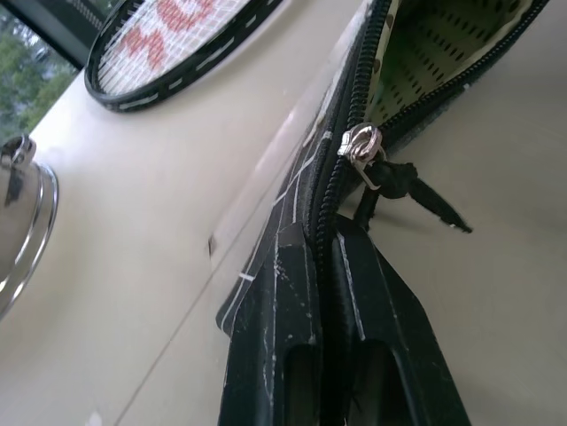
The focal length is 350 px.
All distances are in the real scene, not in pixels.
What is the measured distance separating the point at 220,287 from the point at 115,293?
8.4 cm

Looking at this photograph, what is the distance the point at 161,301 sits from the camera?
0.681ft

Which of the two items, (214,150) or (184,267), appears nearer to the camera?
(184,267)

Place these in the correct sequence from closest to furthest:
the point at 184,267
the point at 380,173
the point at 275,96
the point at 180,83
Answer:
the point at 380,173, the point at 184,267, the point at 275,96, the point at 180,83

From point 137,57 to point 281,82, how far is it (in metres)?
0.192

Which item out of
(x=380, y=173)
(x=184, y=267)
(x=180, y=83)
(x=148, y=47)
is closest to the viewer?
(x=380, y=173)

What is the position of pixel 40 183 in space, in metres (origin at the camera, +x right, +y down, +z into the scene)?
(-0.215, -0.027, 0.308)

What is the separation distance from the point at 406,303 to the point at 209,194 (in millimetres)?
186

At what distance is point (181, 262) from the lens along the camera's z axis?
0.215m

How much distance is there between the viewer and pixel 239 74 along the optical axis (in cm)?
28.0

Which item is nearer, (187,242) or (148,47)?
(187,242)

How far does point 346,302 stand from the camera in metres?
0.062

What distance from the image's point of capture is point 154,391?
18.0 centimetres

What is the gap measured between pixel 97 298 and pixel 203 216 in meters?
0.092

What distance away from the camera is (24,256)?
11.02 inches

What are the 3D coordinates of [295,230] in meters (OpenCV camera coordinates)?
(0.003, 0.004, 0.077)

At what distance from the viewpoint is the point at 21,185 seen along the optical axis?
289mm

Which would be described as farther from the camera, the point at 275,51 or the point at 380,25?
the point at 275,51

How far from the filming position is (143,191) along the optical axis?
0.873 feet

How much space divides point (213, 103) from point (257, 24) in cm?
7.9

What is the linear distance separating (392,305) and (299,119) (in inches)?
7.22

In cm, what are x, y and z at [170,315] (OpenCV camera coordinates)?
(-6.5, 5.8, 20.0)

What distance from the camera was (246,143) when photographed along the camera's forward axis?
239mm
